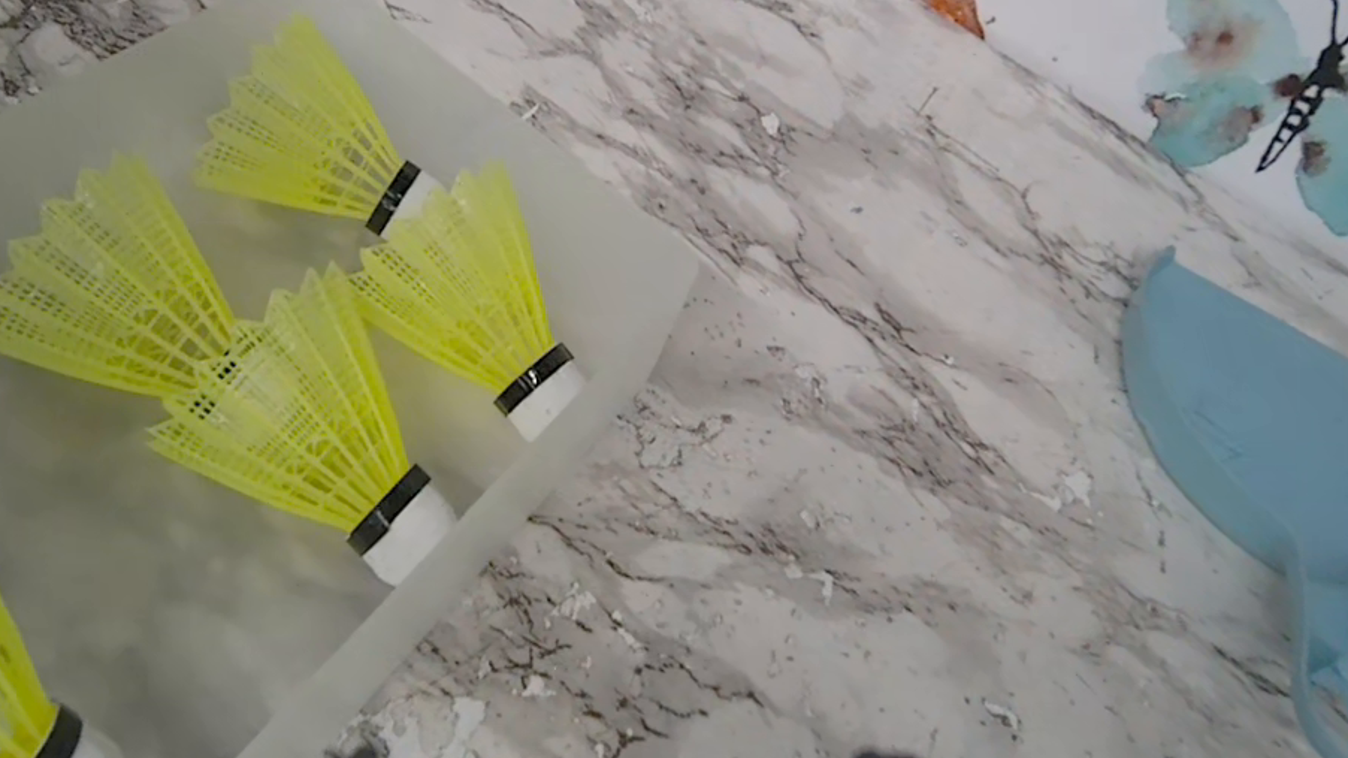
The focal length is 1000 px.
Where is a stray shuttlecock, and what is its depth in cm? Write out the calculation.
Position in the image: (444, 281)
Endpoints: (402, 342), (539, 290)
Span in the image = sqrt((539 - 402)^2 + (342 - 290)^2) = 147 px
Real span ≈ 4.2 cm
Depth = focal length * real span / span in the image = 1000 * 4.2 / 147 = 28.6 cm
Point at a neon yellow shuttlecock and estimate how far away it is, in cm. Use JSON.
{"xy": [105, 307], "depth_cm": 25.2}
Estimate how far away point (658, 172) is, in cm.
39.7
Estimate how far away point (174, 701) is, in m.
0.247
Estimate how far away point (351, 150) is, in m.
0.315
